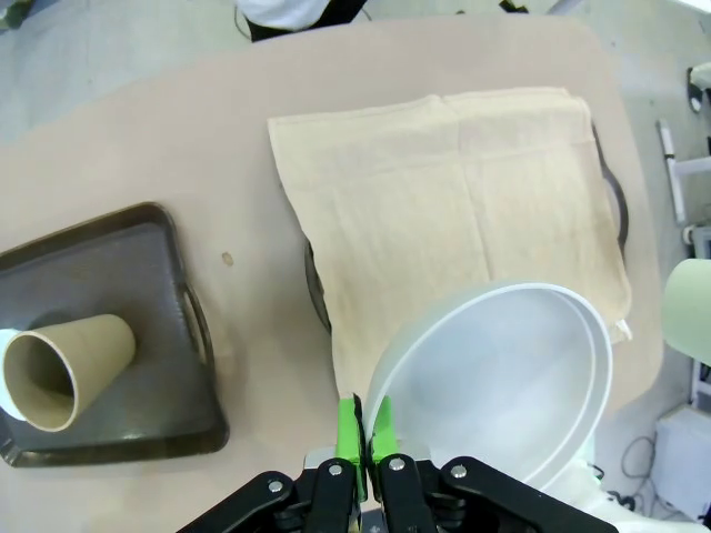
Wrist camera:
- larger camera distance the spot at pixel (x=323, y=436) or the spot at pixel (x=161, y=38): The spot at pixel (x=161, y=38)
- camera range to the spot at pixel (x=11, y=388): 24.0 cm
- lens-to-spot at pixel (x=368, y=171) distance: 43.8 cm
- the mat located at (x=444, y=199) camera depth: 45.5 cm
- distance camera to the spot at pixel (x=48, y=502): 38.7 cm
